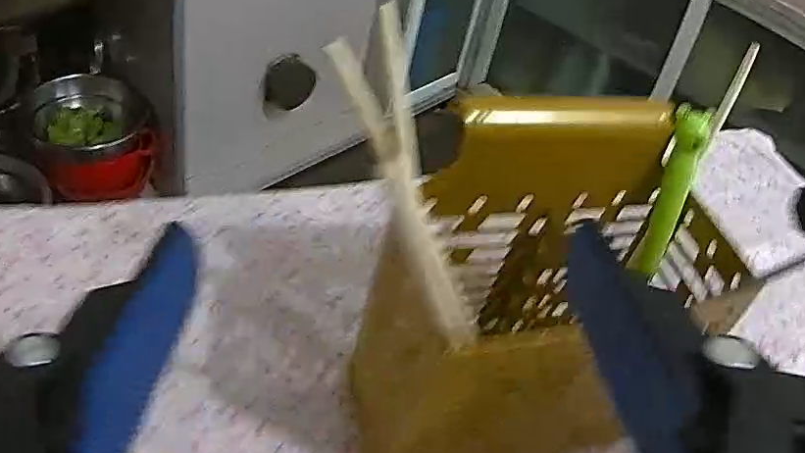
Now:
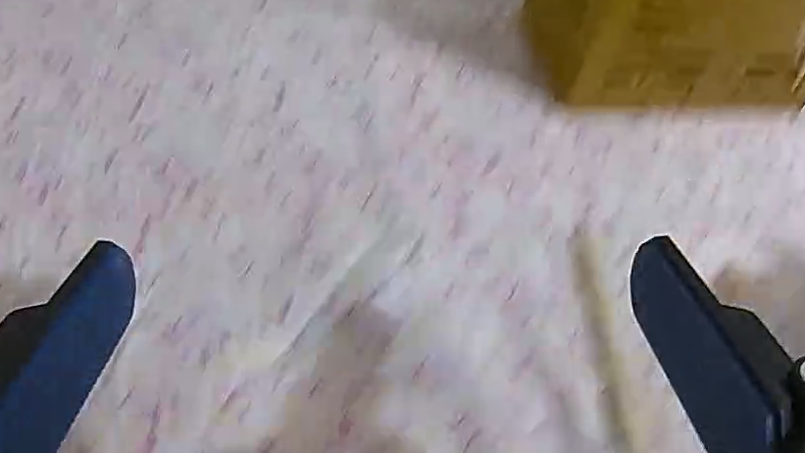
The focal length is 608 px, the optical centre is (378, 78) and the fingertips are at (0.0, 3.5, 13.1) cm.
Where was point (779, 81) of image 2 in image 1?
[605, 432]
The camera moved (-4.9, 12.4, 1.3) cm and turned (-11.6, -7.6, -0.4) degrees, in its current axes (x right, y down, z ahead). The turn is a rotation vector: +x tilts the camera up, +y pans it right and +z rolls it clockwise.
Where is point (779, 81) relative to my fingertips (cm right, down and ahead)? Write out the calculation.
In image 1: (605, 432)
Lens distortion: too large to triangulate
Depth ≈ 25.3 cm
Right of the camera ≈ 19.8 cm
Down from the camera ≈ 0.2 cm
Offset = (right, down, depth) − fingertips = (19.8, 0.2, 25.3) − (0.0, 3.5, 13.1) = (19.8, -3.3, 12.2) cm
If I closed now, would that point be between the fingertips? no
